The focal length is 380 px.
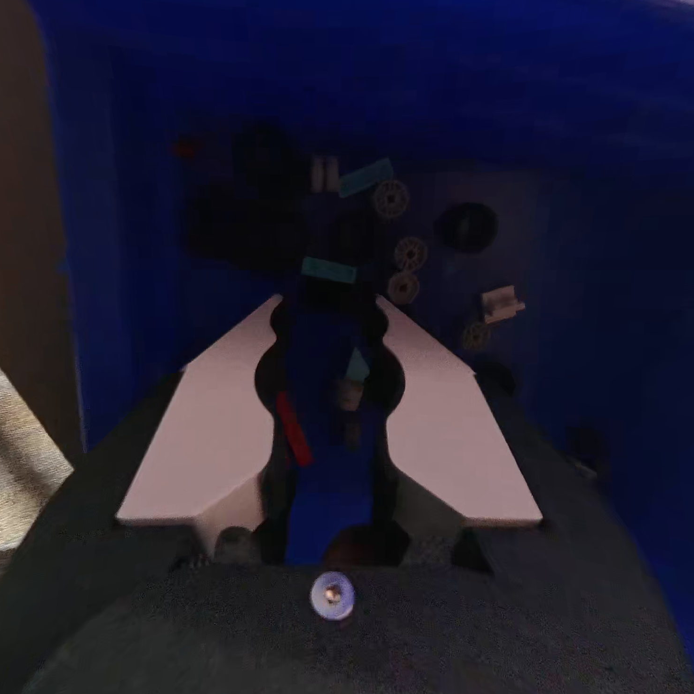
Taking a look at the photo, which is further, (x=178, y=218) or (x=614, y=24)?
(x=178, y=218)

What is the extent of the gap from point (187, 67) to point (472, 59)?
73 mm

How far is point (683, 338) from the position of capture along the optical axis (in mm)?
203

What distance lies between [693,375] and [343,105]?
0.21m

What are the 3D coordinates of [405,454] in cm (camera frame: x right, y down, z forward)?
(1.1, 2.1, 7.6)

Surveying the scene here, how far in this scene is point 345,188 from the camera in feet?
0.50

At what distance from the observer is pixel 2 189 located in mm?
139

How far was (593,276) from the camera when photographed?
19.2 centimetres

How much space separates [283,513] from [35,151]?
19.6cm

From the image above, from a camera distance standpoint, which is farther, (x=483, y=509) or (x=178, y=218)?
(x=178, y=218)

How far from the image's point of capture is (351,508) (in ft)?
0.71

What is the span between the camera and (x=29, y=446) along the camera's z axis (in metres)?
1.05

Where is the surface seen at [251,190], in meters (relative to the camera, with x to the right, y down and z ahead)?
(-0.040, -0.064, 0.151)

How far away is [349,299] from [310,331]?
0.02m

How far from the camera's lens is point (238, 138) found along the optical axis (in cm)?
14.0

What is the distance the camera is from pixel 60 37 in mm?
88

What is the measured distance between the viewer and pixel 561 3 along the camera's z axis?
0.06 meters

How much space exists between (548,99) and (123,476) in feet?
0.43

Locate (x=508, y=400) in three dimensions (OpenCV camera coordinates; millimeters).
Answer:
(38, 13, 91)

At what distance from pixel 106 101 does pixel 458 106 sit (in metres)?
0.10
